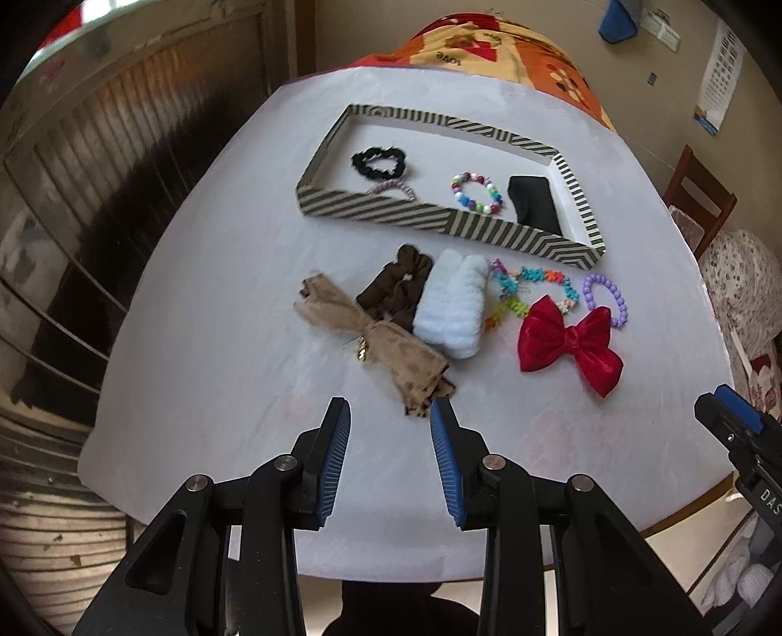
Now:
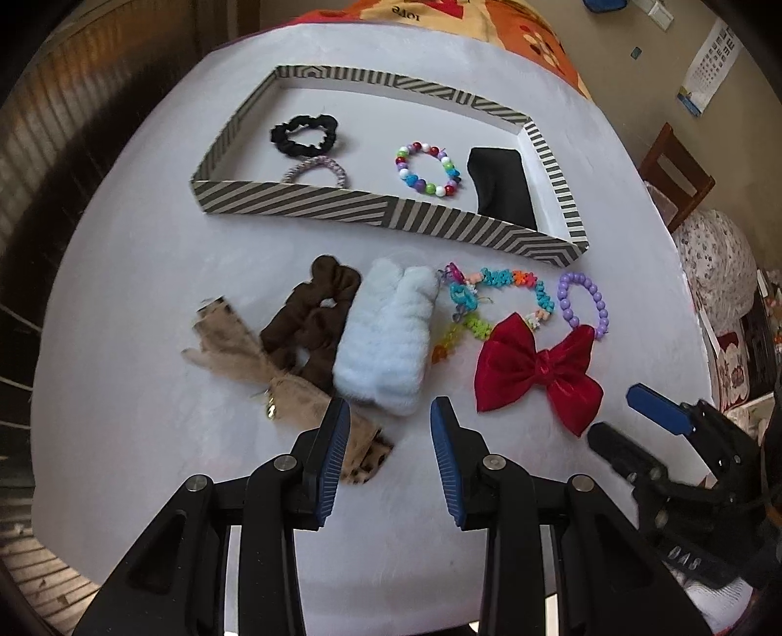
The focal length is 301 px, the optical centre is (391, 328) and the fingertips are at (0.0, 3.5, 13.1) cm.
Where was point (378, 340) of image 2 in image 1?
[448, 299]
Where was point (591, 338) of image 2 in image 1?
[609, 319]
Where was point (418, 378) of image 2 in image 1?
[478, 326]
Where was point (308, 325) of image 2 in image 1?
[394, 293]
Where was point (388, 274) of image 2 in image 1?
[453, 259]
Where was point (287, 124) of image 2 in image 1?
[363, 153]
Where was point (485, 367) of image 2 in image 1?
[525, 336]
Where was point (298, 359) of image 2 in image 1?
[384, 318]
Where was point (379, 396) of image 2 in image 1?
[449, 338]
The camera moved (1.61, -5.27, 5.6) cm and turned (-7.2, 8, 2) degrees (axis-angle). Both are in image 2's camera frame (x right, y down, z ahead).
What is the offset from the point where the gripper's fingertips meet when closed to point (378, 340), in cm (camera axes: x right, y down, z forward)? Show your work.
Same point in image 1: (448, 299)
Lens distortion: small
With the camera's turn undone = (448, 299) rotated by (7.2, -8, -2) degrees = (404, 260)
Shift in y = 260 − 340 = -80 px
Pixels from centre = 260 − 328 = -68 px
Depth = (focal length × move down − pixels from centre × move ahead) / shift = (301 × (-5.27) − (-68) × 5.6) / (-80) = (-1586.27 − (-380.8)) / (-80) = -1205.47 / (-80) = 15.1 cm
Right of the camera = (x − centre x) × depth / focal length = (378 − 391) × 15.1 / 301 = -0.7 cm
Down from the camera = (y − centre y) × depth / focal length = (340 − 328) × 15.1 / 301 = 0.6 cm
Offset = (right, down, depth) − fingertips = (-0.7, 0.6, 15.1) − (0.0, 3.5, 13.1) = (-0.7, -2.9, 2.0) cm
Would closing now pinch that exact spot? no
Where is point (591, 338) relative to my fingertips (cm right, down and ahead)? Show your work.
Same point in image 1: (609, 319)
Lens distortion: too large to triangulate
Depth ≈ 18.5 cm
Right of the camera ≈ 14.6 cm
Down from the camera ≈ 0.8 cm
Offset = (right, down, depth) − fingertips = (14.6, 0.8, 18.5) − (0.0, 3.5, 13.1) = (14.6, -2.7, 5.4) cm
Would closing now pinch that exact spot? no
